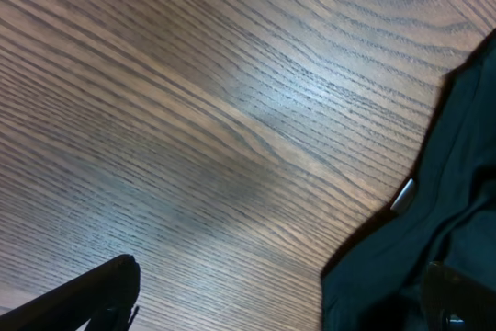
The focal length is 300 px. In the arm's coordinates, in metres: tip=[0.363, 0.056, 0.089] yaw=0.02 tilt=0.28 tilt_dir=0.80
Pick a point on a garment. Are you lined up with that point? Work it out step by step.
Garment: pixel (486, 222)
Spot straight below the gripper: (250, 180)
Error right in the image: about 0.182 m
Error up in the image: about -0.042 m
Image right, in the arm's axes = (cos(yaw), sin(yaw)) = (cos(0.02), sin(0.02)) = (1.000, 0.020)
Image up, in the arm's axes = (-sin(yaw), cos(yaw)) = (-0.020, 1.000)
Move = error right * image right + error up * image up = 0.182 * (1.000, 0.020) + (-0.042) * (-0.020, 1.000) = (0.183, -0.038) m
New position = tip + move = (0.363, 0.056) + (0.183, -0.038) = (0.546, 0.018) m
Distance to move = sqrt(0.183^2 + (-0.038)^2) = 0.187 m
Lined up (within 0.02 m)? 0.187 >= 0.02, so no
